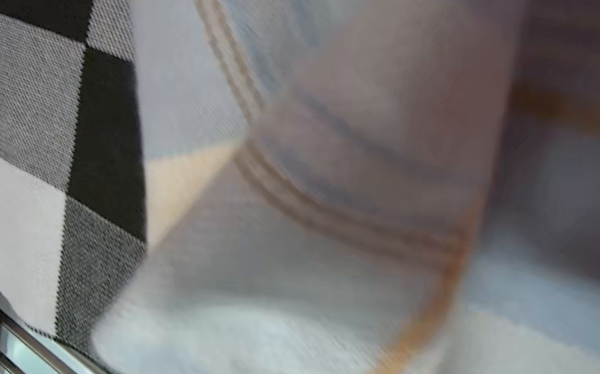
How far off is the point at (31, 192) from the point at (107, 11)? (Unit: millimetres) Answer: 106 millimetres.
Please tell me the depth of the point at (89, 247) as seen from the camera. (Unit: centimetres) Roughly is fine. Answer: 24 centimetres.
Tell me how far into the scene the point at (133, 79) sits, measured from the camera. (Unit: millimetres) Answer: 203 millimetres.
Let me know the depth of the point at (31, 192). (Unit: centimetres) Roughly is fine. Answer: 25 centimetres.
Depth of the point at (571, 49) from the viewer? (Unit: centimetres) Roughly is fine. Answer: 12 centimetres.
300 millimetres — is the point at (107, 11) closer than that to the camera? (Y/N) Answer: Y.
